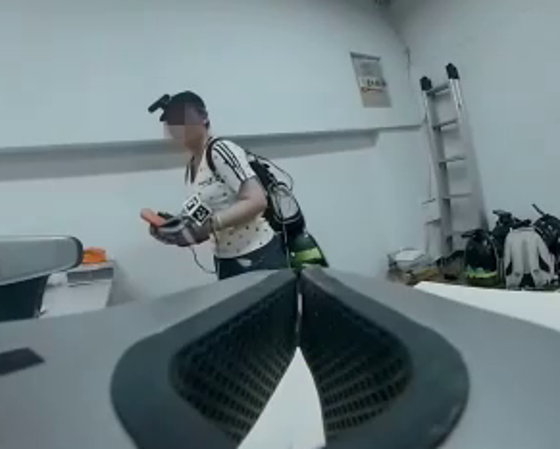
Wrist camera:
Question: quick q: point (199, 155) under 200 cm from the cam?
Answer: yes

